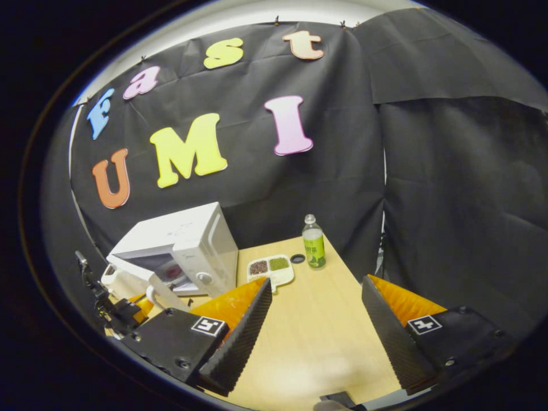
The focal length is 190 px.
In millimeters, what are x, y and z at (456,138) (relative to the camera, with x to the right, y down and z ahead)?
(595, -272, 345)

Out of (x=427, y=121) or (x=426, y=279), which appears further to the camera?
(x=426, y=279)

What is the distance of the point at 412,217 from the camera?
0.671 m

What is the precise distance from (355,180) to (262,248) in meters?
0.571

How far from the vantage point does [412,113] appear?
0.508 meters

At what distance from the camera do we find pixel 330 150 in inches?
31.41

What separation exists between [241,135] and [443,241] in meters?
1.011

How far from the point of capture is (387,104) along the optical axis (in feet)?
2.080

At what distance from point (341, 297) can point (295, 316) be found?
138mm

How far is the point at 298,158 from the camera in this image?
0.801m

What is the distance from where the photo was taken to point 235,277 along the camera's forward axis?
0.587 meters

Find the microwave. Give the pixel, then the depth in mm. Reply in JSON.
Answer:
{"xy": [188, 240], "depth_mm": 427}

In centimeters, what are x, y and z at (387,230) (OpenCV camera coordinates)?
(65.9, 16.7, 92.4)

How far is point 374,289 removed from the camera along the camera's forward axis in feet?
0.317

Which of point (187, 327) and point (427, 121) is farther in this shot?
point (427, 121)

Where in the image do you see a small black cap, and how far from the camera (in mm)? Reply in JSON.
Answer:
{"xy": [297, 258], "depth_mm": 631}

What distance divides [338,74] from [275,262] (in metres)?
1.029

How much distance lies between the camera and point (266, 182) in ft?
2.661

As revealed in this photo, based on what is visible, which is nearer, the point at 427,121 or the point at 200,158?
the point at 427,121

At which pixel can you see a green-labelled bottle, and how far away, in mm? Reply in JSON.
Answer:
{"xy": [314, 242], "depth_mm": 501}
